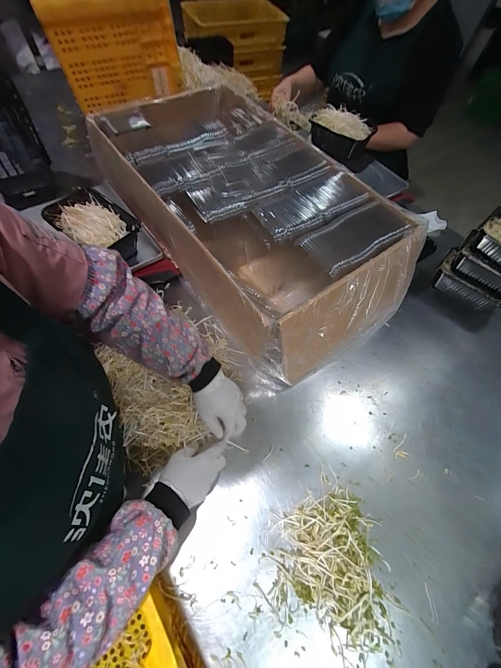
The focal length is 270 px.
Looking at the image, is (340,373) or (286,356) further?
(340,373)

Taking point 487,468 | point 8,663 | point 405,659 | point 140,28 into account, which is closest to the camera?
point 8,663

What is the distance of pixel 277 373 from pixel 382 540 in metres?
0.331

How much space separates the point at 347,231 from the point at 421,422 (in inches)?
16.63

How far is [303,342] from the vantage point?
0.481 m

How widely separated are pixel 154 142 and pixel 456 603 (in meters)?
1.068

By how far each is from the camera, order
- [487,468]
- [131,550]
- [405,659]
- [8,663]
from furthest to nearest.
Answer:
[487,468], [405,659], [131,550], [8,663]

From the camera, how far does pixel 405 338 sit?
0.664 meters

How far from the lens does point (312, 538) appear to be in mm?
448

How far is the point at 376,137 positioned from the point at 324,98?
0.977 feet

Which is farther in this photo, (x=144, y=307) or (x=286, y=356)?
(x=286, y=356)

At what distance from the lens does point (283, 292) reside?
69.4 cm

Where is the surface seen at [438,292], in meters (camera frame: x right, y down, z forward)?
(0.515, -0.113, 0.750)

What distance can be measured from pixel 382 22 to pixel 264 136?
591 mm

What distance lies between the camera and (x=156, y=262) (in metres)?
0.611

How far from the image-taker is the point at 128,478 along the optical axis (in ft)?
1.574

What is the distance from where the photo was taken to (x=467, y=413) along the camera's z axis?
1.924ft

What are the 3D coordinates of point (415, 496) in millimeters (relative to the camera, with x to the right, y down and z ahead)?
(301, 297, 498)

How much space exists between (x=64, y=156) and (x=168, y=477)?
1110 millimetres

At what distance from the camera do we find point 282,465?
1.688 ft

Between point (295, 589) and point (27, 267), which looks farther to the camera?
point (295, 589)

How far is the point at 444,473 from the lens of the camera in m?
0.520

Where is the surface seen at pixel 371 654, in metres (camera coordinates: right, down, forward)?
(0.175, 0.462, 0.394)
